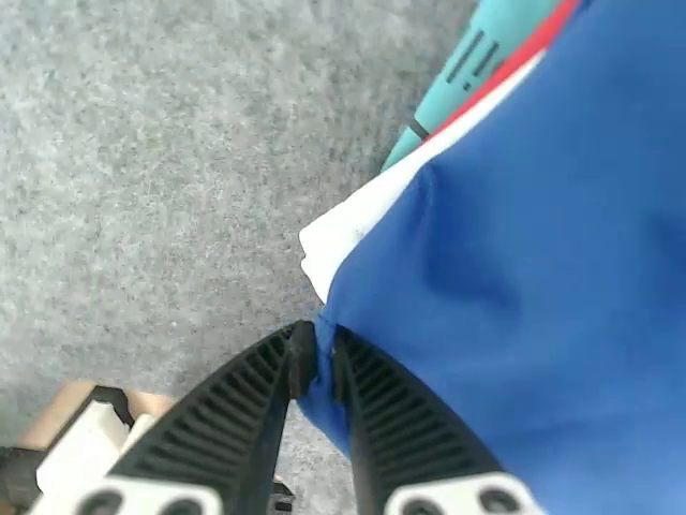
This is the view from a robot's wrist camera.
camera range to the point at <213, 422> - 91 mm
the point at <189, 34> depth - 182 mm
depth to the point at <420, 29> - 181 mm
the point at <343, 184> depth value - 204 mm
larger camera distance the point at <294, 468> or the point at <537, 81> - the point at <294, 468>
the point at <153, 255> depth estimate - 217 mm
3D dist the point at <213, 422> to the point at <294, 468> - 196 mm
